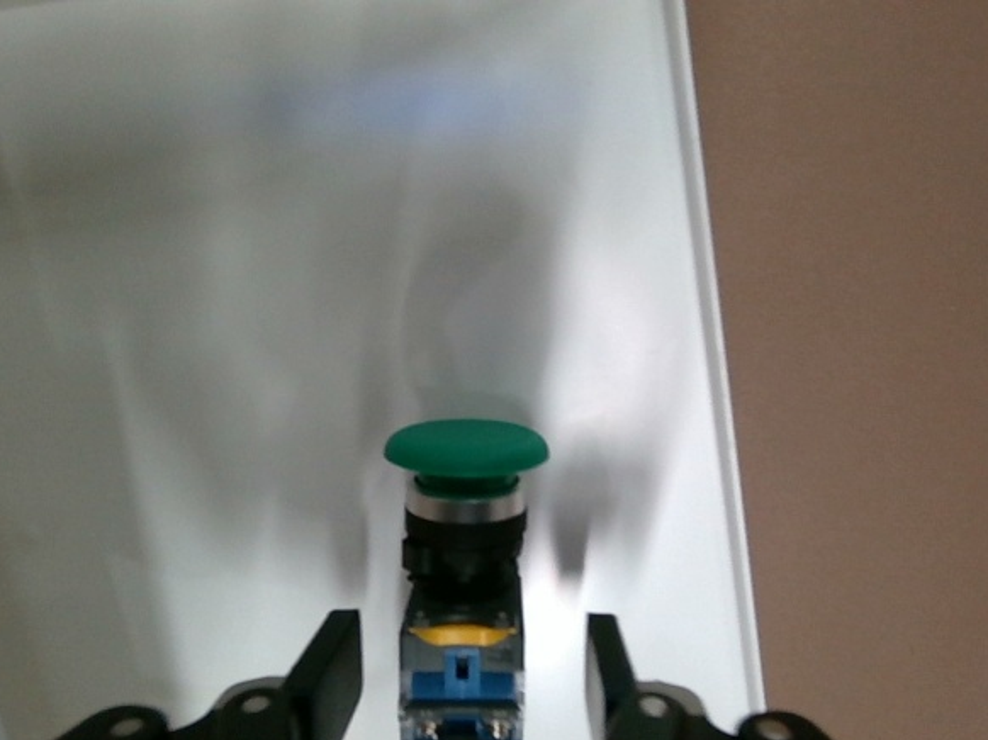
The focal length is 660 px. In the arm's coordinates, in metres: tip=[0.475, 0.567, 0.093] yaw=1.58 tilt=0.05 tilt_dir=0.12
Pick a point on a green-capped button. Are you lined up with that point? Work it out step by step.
Green-capped button: pixel (460, 457)
Where the gripper would land: (477, 649)
Offset right in the image ≈ -0.002 m
Offset up in the image ≈ 0.050 m
Image right, in the arm's axes = (cos(yaw), sin(yaw)) = (cos(1.58), sin(1.58)) = (-0.009, 1.000)
Image up, in the arm's axes = (-sin(yaw), cos(yaw)) = (-1.000, -0.009)
Move = offset right * image right + offset up * image up = -0.002 * (-0.009, 1.000) + 0.050 * (-1.000, -0.009) = (-0.050, -0.002) m
Goal = tip + move = (0.475, 0.567) + (-0.050, -0.002) = (0.425, 0.565) m
Length of the move = sqrt((-0.050)^2 + (-0.002)^2) = 0.050 m
Lined up (within 0.02 m)? 0.050 >= 0.02, so no
